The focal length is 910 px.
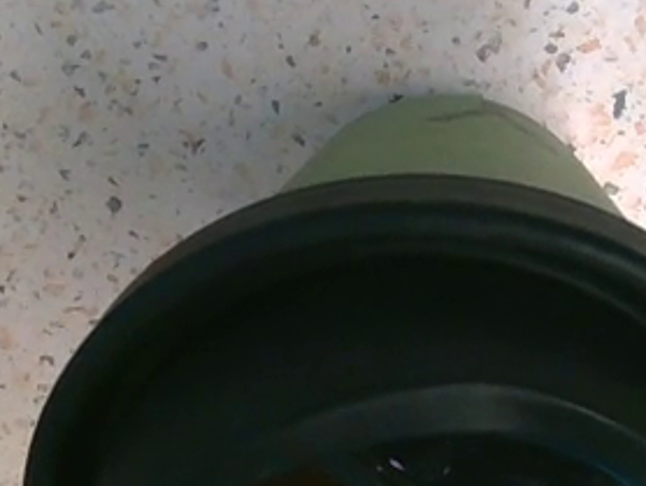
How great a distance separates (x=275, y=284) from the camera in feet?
0.284

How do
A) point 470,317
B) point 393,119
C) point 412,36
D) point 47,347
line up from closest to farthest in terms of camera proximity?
point 470,317
point 393,119
point 412,36
point 47,347

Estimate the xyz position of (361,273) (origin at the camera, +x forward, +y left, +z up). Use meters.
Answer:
(0.084, -0.004, -0.003)

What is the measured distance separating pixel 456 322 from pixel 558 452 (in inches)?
0.56

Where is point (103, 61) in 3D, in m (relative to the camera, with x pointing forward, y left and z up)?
(0.195, 0.045, 0.037)

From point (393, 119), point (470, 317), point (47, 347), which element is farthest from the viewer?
point (47, 347)

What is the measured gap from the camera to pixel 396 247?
83 mm

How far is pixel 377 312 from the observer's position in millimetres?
80

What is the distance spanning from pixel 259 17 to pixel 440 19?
3.6 centimetres

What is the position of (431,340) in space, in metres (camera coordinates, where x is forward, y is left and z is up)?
(0.076, -0.009, -0.008)

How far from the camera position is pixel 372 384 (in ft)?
0.242

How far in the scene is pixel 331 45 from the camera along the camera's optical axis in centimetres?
18.6

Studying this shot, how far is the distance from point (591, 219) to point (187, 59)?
0.126 meters

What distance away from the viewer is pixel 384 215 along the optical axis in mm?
82

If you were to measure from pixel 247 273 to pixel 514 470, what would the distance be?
0.100 feet

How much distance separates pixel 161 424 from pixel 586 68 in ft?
0.416

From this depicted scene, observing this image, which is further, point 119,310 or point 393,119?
point 393,119

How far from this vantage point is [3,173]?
208 mm

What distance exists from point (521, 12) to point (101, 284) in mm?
112

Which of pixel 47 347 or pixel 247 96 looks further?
pixel 47 347

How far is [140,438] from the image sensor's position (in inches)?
3.39

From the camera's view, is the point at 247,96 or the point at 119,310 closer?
the point at 119,310

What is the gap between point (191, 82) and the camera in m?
0.193
